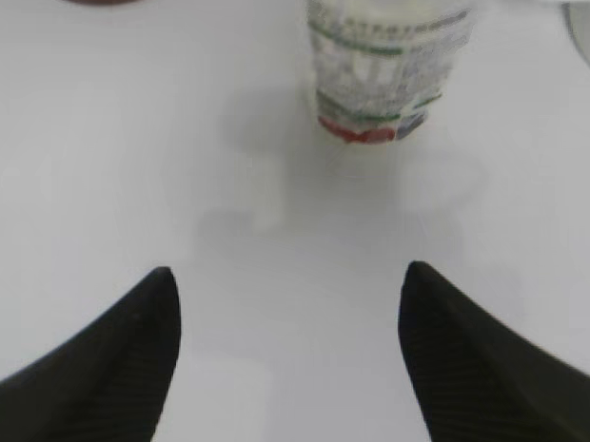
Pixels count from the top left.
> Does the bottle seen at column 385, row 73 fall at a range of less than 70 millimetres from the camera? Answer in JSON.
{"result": false}
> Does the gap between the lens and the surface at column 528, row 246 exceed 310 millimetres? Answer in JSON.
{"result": false}
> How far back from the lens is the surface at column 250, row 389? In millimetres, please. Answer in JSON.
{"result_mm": 174}
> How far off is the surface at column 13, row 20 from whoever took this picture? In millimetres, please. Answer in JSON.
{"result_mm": 207}
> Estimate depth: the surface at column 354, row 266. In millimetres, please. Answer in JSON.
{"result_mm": 179}
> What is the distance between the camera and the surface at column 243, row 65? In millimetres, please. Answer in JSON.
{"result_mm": 196}
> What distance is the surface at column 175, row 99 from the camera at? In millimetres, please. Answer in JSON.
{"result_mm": 195}
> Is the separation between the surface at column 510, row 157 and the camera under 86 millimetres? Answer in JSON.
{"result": false}
